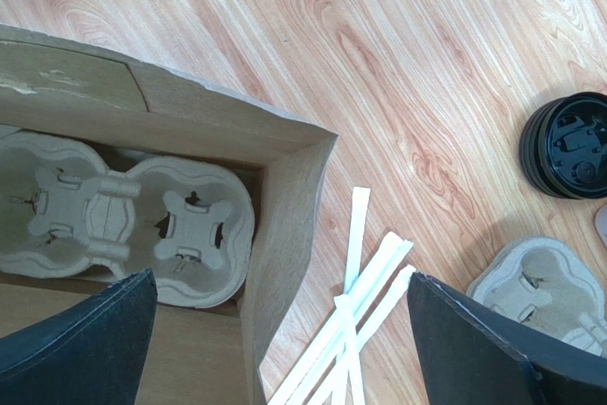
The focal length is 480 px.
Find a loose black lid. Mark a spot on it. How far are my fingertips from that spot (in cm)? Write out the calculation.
Where the fingertips would meet: at (280, 282), depth ≈ 14.9 cm
Loose black lid: at (580, 144), depth ≈ 41.9 cm
Forward = object depth − fingertip depth = 41.9 − 14.9 = 27.0 cm
Right of the fingertips ≈ 26.2 cm
Down from the fingertips ≈ -8.9 cm
Distance = √(forward² + right² + down²) = √(27.0² + 26.2² + (-8.9)²) = 38.7 cm
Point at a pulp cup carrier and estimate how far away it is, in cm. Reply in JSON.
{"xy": [114, 223], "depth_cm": 37.4}
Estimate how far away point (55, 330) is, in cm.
9.6
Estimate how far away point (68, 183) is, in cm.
38.2
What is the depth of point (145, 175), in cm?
37.0
